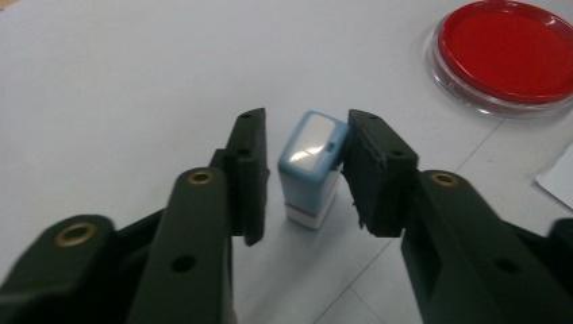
From where this photo was taken, how far away is the small light-blue stamp at (307, 168)? Report lengths in centimetres. Number only.
8.2
Next: the spot at pixel (116, 51) or the spot at pixel (469, 118), which is closer to the camera?
spot at pixel (469, 118)
Distance of the spot at pixel (80, 213) from the lens? Report lengths in centimetres. Number only.
13.7
How far does the spot at pixel (258, 257) lie from the point of view of this shot? Report lengths in centimetres. Number only.
12.6
Given the spot at pixel (406, 34) and the spot at pixel (341, 281), return the one closer to the camera.
spot at pixel (341, 281)
